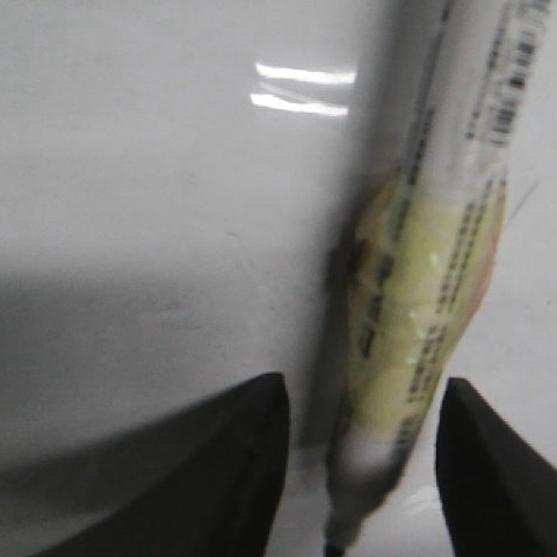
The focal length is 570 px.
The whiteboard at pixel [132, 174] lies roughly 6.4 centimetres from the fingertips.
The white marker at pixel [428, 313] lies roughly 3.8 centimetres from the fingertips.
